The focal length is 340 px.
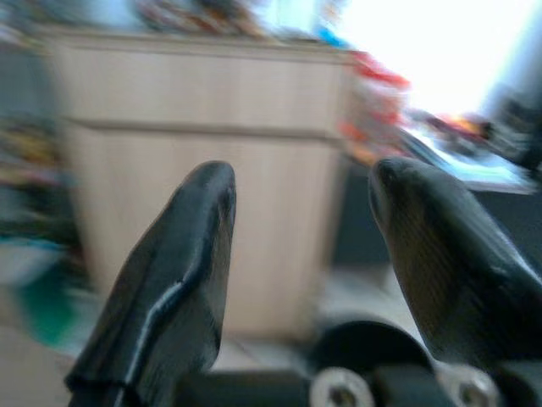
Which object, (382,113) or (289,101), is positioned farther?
(382,113)

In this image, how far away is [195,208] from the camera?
0.07 meters

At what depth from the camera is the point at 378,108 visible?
36.98 inches

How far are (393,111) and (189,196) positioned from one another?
38.26 inches

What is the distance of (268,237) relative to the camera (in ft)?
2.86

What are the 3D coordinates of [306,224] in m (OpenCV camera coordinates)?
(0.094, 0.067, 0.857)

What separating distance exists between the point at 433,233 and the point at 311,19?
1173mm

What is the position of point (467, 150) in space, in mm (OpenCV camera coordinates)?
(551, -128, 946)

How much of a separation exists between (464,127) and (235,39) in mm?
705

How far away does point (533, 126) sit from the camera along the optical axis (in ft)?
2.96

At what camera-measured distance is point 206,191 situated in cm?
7.4

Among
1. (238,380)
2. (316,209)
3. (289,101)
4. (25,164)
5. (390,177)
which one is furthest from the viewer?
(25,164)

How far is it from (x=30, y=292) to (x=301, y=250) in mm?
664

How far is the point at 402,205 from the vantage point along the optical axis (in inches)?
3.11

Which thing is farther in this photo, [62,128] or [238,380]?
[62,128]

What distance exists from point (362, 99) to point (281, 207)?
38.6 cm

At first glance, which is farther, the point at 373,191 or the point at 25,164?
the point at 25,164

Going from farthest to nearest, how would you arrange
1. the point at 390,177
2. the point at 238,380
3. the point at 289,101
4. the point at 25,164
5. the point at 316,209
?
the point at 25,164, the point at 316,209, the point at 289,101, the point at 390,177, the point at 238,380

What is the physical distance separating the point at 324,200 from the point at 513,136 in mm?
559

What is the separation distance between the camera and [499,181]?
3.179 feet

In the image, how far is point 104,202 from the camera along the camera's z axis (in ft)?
2.70

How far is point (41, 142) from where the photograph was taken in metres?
1.01

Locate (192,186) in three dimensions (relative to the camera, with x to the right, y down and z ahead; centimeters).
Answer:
(-1.7, -0.2, 7.6)
